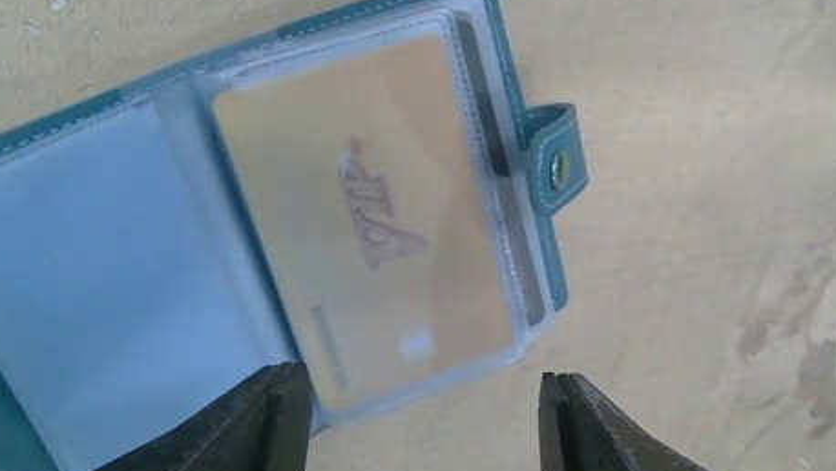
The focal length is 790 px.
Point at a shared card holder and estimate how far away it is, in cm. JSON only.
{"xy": [283, 205], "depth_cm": 18.4}
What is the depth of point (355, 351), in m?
0.20
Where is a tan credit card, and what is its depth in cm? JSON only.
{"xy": [347, 132], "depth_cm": 18.3}
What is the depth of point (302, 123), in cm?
17.9
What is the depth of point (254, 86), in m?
0.17
